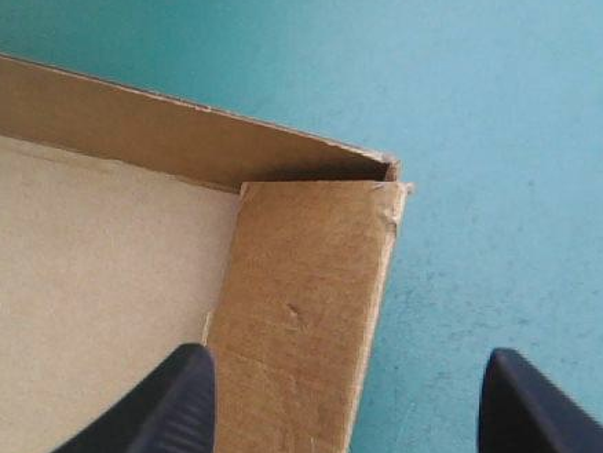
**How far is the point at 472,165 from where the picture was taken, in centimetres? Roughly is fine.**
34 cm.

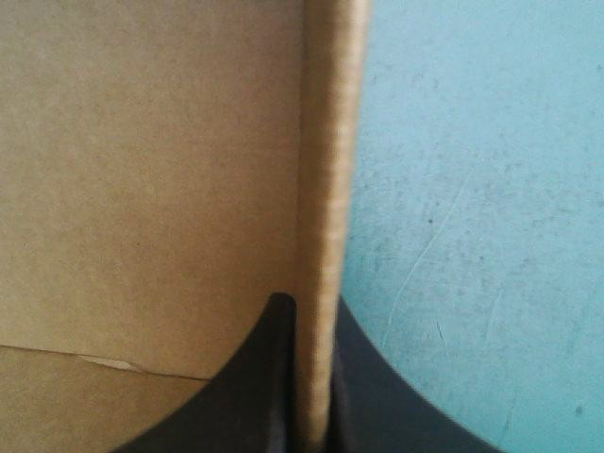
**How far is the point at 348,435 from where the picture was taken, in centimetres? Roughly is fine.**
6 cm.

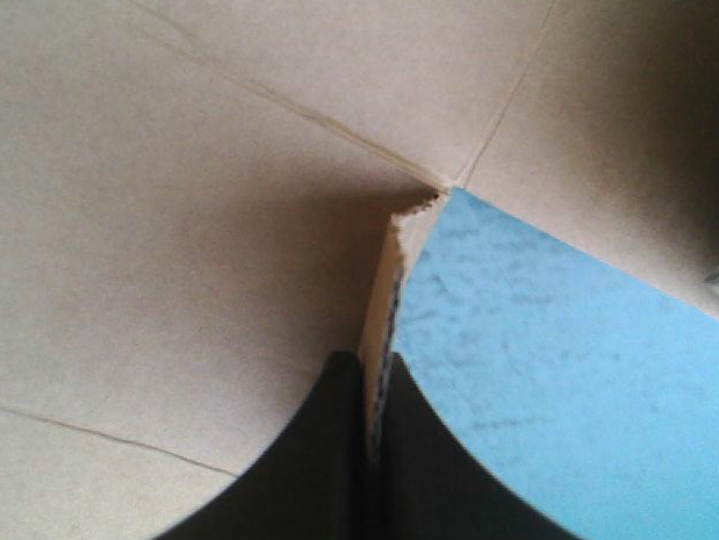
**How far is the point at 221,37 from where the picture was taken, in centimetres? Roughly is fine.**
14 cm.

